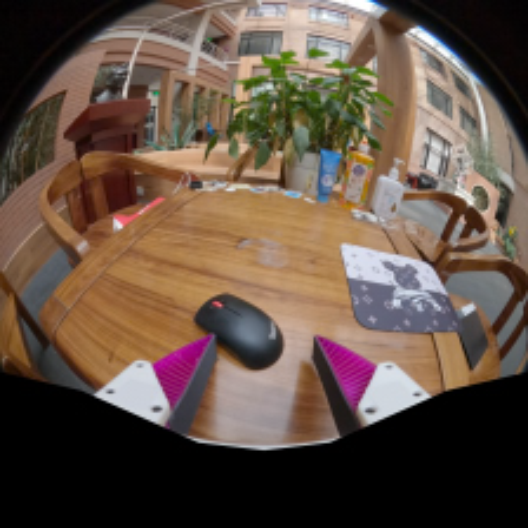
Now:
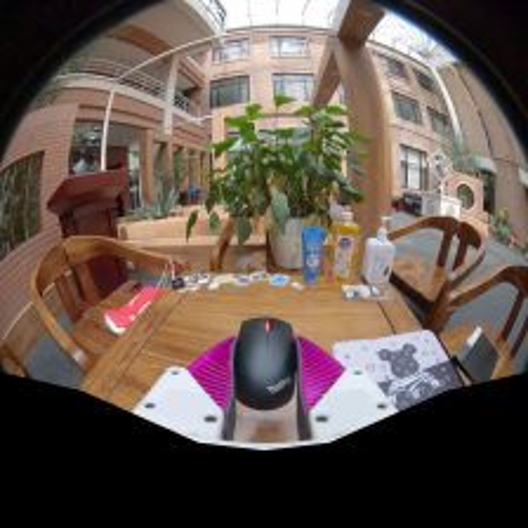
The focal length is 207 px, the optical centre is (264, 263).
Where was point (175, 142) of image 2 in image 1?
[198, 83]
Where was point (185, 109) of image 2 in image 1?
[212, 54]
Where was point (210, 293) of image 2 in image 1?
[226, 194]
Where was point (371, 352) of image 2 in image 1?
[376, 259]
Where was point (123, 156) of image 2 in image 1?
[142, 95]
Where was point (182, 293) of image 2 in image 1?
[199, 192]
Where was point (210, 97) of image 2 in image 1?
[240, 46]
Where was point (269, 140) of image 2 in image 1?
[299, 82]
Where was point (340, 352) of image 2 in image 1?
[347, 251]
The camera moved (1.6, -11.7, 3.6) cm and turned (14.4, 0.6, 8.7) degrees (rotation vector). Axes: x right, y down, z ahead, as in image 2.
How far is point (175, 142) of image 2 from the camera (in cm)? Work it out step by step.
Match in image 1: (198, 83)
Lens distortion: too large to triangulate
Depth by eye ≈ 530.3 cm
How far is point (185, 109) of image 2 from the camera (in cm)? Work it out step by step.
Match in image 1: (212, 54)
Lens distortion: too large to triangulate
Depth by eye ≈ 527.6 cm
